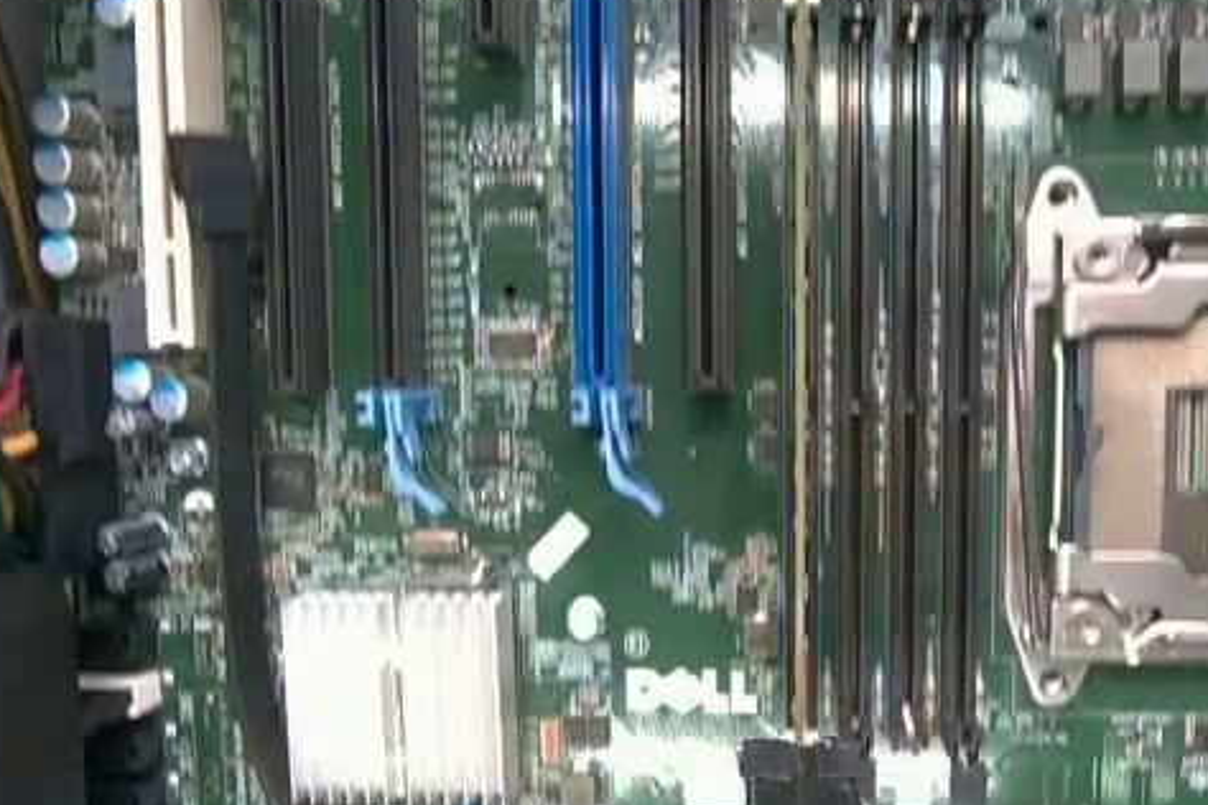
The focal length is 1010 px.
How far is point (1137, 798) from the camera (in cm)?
20.0
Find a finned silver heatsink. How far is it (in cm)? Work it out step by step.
Location: (398, 678)
Edges: (284, 701), (516, 701)
Size in the image = 516 - 284 = 232 px
Real size ~ 4.6 cm
Depth = focal length * real size / size in the image = 1010 * 4.6 / 232 = 20.0 cm
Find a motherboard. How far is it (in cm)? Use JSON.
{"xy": [865, 291], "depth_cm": 19.4}
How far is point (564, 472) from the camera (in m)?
0.203
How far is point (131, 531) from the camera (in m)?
0.202
